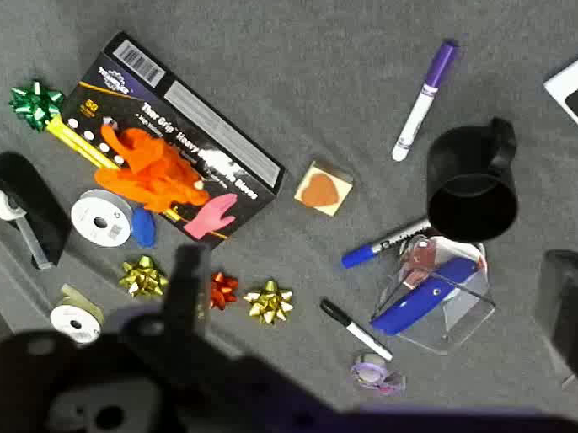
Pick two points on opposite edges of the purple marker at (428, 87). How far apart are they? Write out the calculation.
Actual size ≈ 14.3 cm
Edges: (395, 160), (451, 41)
Size in pixels = √((451 - 395)² + (160 - 41)²) = 132 px
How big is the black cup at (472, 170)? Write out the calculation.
Actual size ≈ 11.8 cm
Edges: (472, 126), (472, 242)
Size in pixels = 242 - 126 = 116 px
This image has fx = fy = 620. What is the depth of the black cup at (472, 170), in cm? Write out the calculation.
Distance = focal length × actual size / size in pixels = 620 × 11.8 / 116 = 63.1 cm
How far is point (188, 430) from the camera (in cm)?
9.7
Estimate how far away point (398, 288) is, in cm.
73.8
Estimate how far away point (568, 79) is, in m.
0.589
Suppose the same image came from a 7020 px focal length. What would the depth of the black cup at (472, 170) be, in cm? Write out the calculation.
Distance = focal length × actual size / size in pixels = 7020 × 11.8 / 116 = 714.1 cm
